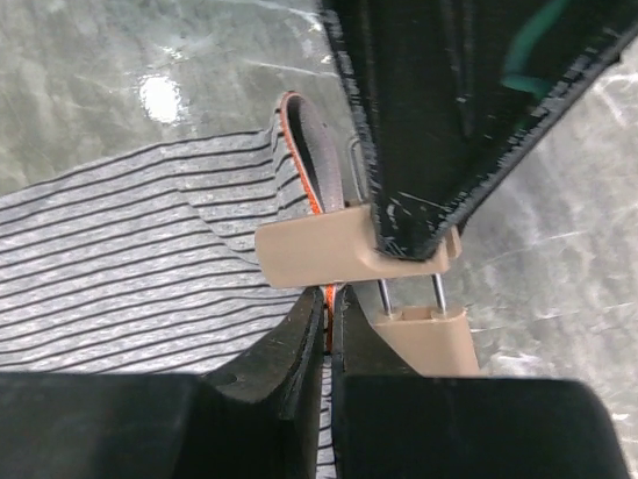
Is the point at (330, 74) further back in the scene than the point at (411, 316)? Yes.
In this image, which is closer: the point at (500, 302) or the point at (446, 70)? The point at (446, 70).
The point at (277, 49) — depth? 22.0 cm.
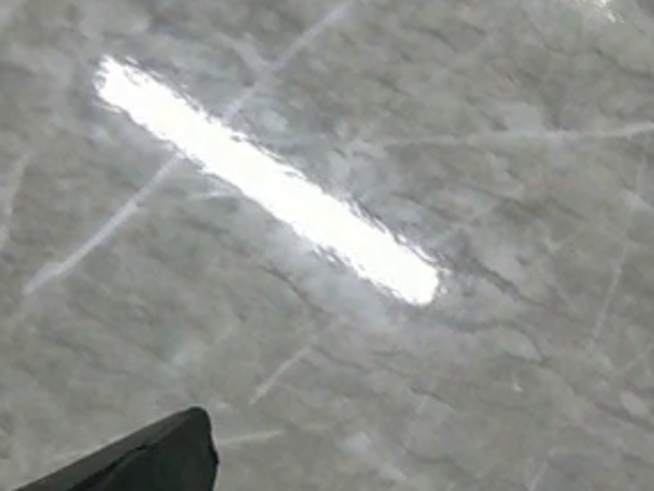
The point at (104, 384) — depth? 33.4 cm.
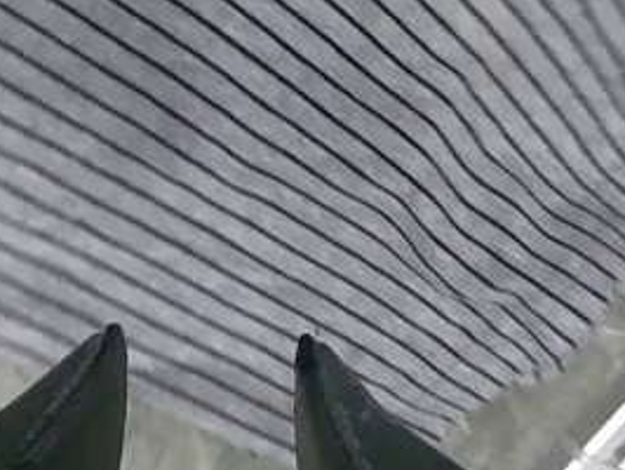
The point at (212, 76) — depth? 18.8 cm.
